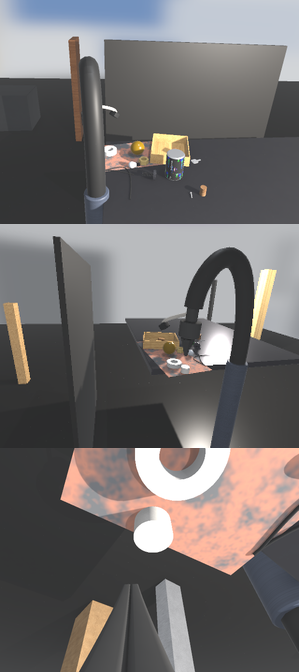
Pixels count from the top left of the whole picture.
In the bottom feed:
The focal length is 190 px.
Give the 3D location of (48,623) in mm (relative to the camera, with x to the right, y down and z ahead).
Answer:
(-1046, 658, 2019)

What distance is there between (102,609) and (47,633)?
35.36 inches

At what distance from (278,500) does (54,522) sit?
49.45 inches

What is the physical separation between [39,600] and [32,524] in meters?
0.826

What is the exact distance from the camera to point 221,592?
1.723 m

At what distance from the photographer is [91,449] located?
0.148 metres

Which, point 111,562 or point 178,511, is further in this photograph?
point 111,562

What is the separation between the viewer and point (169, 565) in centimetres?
147.9

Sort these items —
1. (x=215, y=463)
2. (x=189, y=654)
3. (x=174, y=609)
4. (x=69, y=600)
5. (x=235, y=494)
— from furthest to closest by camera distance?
(x=69, y=600)
(x=174, y=609)
(x=189, y=654)
(x=235, y=494)
(x=215, y=463)

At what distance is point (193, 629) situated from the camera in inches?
85.89

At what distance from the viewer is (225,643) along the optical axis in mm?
2450

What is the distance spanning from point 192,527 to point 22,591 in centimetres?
186.8

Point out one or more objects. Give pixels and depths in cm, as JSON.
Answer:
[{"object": "cylinder", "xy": [153, 529], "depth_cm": 16.9}]

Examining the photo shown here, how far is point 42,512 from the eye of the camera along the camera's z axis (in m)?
1.153

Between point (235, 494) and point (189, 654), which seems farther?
point (189, 654)

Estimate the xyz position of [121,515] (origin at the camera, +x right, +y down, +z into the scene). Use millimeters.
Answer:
(-27, -43, 186)

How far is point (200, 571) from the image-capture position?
152.8 centimetres

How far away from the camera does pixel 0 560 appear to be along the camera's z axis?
1.406 meters
